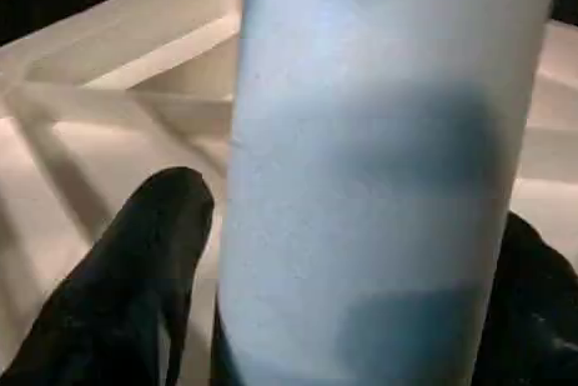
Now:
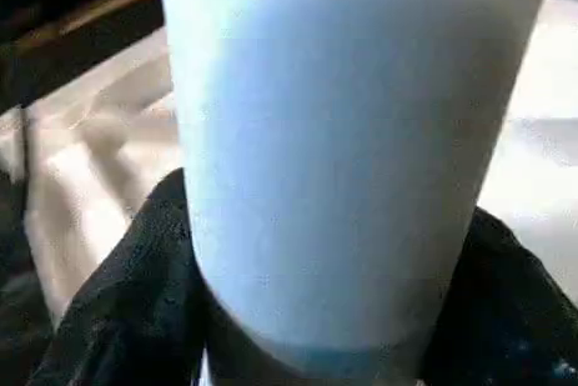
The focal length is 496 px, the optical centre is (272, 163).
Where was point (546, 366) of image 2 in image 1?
on the gripper
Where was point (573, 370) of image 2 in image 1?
on the gripper
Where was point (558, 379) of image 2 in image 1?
on the gripper
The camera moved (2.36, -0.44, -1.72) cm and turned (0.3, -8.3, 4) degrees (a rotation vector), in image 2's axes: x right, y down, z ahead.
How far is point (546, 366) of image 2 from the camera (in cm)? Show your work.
Same point in image 1: it moves with the camera, so can't triangulate
Depth ≈ 6.3 cm
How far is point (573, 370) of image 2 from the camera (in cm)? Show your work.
Same point in image 1: it moves with the camera, so can't triangulate
Depth ≈ 6.0 cm
